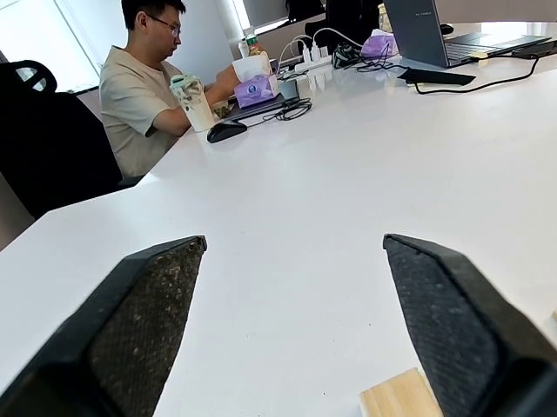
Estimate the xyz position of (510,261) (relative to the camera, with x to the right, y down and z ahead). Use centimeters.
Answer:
(17.3, 2.9, 20.3)

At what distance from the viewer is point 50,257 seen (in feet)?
1.36

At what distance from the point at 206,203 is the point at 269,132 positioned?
320mm

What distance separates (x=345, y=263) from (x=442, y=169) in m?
0.18

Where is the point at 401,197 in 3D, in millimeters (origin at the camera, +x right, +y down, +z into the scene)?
(134, -31, 304)

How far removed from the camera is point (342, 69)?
1013mm

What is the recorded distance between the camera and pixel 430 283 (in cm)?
6.9

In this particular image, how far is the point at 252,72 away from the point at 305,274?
78.3 cm

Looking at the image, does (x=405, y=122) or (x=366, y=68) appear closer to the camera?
(x=405, y=122)

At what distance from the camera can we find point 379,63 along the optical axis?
0.89 metres

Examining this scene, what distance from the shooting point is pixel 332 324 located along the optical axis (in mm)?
200

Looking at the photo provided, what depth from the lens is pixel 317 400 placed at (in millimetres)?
161

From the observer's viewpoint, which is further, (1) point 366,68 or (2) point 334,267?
(1) point 366,68

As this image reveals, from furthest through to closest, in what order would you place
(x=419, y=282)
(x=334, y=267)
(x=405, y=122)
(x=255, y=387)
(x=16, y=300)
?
(x=405, y=122)
(x=16, y=300)
(x=334, y=267)
(x=255, y=387)
(x=419, y=282)

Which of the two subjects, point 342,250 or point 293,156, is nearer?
point 342,250

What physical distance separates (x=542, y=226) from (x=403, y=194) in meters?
0.12

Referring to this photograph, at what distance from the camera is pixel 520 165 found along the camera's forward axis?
0.934 feet

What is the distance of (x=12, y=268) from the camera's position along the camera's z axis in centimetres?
41.8

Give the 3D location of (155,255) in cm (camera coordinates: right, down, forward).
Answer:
(-3.6, 0.9, 7.3)

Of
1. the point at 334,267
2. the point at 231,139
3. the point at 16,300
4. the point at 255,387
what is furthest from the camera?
the point at 231,139

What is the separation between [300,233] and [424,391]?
0.20m

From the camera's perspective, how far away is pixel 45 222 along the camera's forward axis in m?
0.54

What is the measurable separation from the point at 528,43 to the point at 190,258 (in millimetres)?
833
